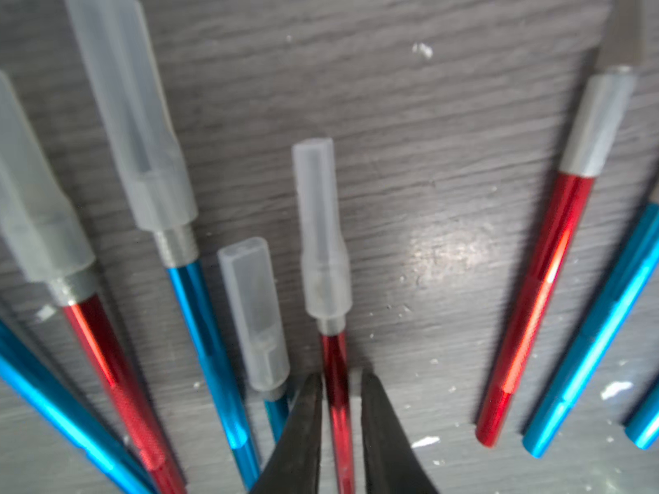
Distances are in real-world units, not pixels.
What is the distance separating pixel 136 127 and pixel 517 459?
0.172 meters

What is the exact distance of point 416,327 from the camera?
86 millimetres

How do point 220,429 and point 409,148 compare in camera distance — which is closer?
point 409,148

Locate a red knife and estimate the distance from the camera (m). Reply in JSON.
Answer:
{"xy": [335, 354], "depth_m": 0.081}

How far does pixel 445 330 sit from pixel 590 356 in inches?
1.81

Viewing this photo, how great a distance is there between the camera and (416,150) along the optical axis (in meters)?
0.064

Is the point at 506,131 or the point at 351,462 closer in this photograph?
the point at 506,131

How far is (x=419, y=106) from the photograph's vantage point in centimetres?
6.1

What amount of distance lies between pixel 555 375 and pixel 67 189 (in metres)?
0.156

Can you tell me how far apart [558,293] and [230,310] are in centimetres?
9.8

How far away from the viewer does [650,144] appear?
6.5 centimetres

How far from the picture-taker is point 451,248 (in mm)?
75

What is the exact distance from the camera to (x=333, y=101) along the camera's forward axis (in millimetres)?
60

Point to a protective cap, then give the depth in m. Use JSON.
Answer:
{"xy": [322, 230], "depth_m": 0.066}

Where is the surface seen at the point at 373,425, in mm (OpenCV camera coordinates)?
(12, 43, 73)

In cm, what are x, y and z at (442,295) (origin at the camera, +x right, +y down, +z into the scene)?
(3.4, 1.3, 8.1)

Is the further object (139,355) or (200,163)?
(139,355)

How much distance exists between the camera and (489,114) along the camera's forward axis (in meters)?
0.061

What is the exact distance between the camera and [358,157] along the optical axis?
65 mm
